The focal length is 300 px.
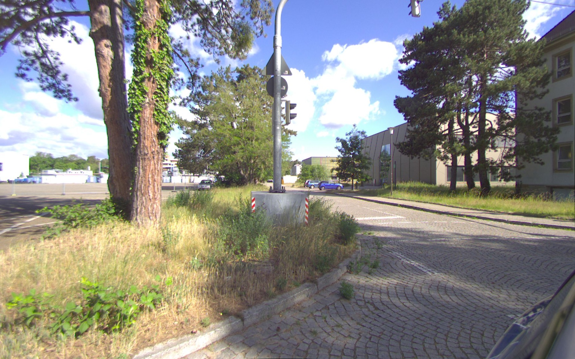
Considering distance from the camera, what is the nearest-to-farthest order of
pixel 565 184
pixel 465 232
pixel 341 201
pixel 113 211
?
pixel 113 211 < pixel 465 232 < pixel 341 201 < pixel 565 184

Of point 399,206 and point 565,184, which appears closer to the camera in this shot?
point 399,206

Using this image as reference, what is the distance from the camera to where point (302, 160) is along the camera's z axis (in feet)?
222

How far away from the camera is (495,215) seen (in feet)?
40.7

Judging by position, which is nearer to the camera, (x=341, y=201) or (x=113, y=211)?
(x=113, y=211)

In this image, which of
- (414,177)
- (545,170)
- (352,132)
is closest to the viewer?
(545,170)

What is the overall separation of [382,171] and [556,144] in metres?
31.8

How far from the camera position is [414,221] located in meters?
10.4

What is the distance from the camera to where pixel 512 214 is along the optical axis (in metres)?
12.4

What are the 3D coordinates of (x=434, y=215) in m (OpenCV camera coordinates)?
(6.44, 1.62, 12.65)

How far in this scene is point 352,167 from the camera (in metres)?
33.3

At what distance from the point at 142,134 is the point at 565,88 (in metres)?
30.2

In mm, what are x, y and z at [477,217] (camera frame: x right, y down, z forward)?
(8288, 1679, 12684)

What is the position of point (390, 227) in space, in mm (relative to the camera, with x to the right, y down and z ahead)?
(3294, 1542, 9195)

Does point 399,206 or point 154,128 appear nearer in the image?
point 154,128

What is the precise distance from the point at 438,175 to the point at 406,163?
827 cm

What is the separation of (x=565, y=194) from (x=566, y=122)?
5421mm

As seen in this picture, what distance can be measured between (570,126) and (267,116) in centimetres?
2947

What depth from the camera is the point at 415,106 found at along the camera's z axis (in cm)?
2562

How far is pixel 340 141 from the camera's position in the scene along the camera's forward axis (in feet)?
116

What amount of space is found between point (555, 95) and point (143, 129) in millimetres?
30501

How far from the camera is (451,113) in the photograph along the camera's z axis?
74.4 ft

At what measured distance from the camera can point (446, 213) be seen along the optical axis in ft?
46.3
